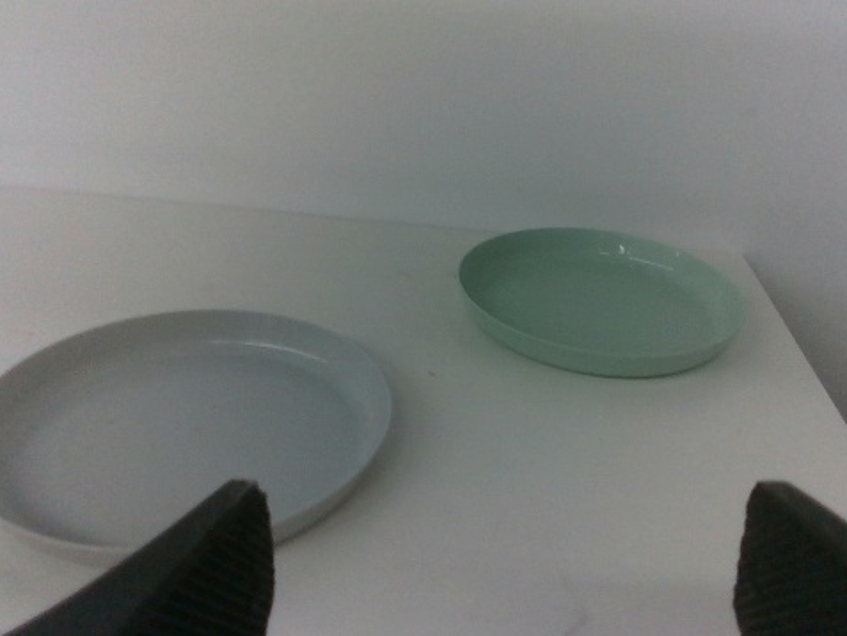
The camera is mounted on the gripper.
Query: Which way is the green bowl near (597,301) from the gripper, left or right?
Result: right
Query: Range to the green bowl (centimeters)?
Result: 55.4
